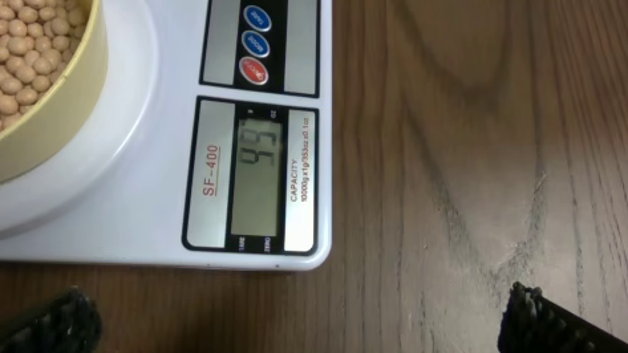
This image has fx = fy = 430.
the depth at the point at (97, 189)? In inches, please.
Somewhere near 6.6 inches.
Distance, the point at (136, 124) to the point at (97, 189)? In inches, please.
1.2 inches or so.
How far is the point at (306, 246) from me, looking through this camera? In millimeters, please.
It's about 182 millimeters away.
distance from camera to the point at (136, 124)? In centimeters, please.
Its depth is about 16.9 centimeters.
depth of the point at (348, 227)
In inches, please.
Around 8.0 inches.
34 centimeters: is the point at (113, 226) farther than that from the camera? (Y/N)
N.
